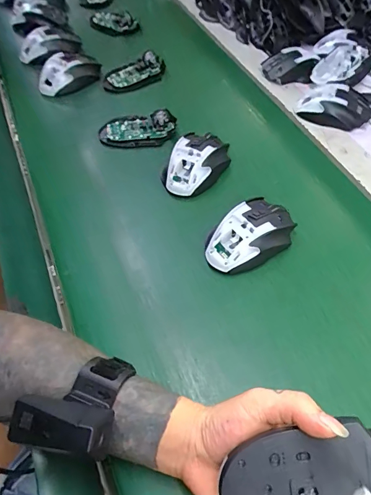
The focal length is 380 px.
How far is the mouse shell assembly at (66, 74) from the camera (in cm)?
62.4
